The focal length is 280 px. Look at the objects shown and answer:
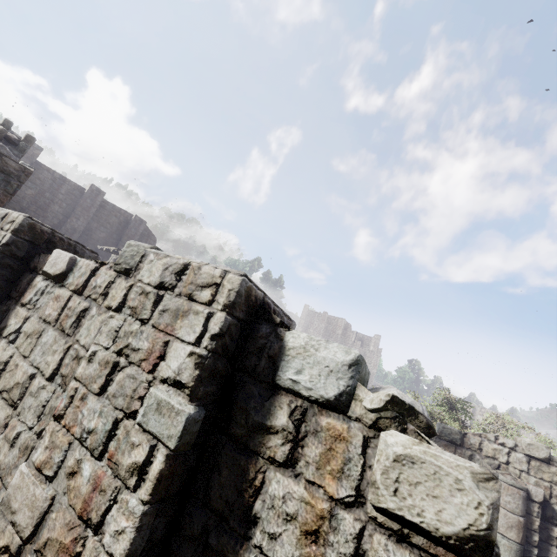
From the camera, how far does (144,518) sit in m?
1.78

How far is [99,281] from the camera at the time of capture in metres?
3.57

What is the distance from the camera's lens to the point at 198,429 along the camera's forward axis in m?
2.03

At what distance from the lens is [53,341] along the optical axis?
3410 millimetres

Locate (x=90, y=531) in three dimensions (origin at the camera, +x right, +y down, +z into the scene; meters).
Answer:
(-1.25, 1.67, 1.84)

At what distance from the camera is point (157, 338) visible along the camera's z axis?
2.31m

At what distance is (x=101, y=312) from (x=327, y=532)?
10.2 ft

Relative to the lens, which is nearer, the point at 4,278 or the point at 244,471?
the point at 244,471

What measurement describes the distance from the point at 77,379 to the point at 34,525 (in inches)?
38.8

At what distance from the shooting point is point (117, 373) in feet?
7.58

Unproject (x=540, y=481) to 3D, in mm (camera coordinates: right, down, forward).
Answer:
(7390, 5723, 7844)

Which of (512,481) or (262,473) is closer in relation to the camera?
(262,473)

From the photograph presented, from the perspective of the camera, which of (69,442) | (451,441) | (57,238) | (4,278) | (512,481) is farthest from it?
(451,441)

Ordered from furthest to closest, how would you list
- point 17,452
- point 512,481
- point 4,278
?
1. point 512,481
2. point 4,278
3. point 17,452

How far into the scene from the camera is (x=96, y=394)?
2.30 metres

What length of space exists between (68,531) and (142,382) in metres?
1.02

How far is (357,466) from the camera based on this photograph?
180cm

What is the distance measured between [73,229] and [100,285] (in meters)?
25.4

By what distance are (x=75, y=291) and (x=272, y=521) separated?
139 inches

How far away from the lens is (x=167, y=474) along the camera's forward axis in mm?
1892

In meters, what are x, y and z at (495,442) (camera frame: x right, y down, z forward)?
(6.64, 5.02, 8.52)

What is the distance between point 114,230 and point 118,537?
29.1 meters
